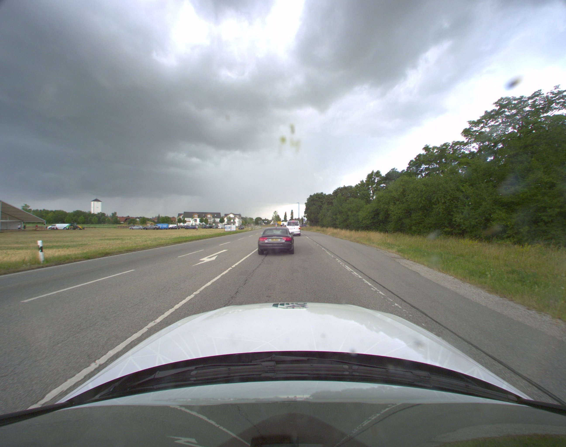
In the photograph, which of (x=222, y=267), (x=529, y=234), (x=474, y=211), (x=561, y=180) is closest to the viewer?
(x=222, y=267)

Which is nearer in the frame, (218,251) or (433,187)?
(218,251)

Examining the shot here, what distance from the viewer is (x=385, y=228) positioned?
27873mm

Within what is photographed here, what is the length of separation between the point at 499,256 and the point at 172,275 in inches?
486

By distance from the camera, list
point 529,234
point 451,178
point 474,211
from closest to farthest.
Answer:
1. point 529,234
2. point 474,211
3. point 451,178

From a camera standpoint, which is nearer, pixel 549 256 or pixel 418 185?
pixel 549 256

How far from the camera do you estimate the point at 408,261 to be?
9375 mm

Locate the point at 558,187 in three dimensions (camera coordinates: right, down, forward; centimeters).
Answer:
(1173, -149, 915)

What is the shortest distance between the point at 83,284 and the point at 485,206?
63.4 feet

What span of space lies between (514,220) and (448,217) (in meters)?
5.30

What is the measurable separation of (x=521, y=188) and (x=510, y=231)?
2.70 m

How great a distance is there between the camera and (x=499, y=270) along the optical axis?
6985mm

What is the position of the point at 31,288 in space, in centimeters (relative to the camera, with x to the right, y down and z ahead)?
(-639, 164, 529)

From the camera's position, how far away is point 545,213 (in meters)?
9.44

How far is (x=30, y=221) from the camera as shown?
64.5 m

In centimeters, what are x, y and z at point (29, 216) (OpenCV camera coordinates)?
(-7429, -168, 6116)

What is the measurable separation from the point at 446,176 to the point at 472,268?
54.6ft

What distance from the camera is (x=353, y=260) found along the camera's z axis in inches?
338

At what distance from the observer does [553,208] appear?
31.4 feet

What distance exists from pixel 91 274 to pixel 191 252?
5.48 m

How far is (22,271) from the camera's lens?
7642 mm

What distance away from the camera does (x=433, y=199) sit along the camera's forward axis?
16.8 metres

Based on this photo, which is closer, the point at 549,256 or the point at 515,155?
the point at 549,256
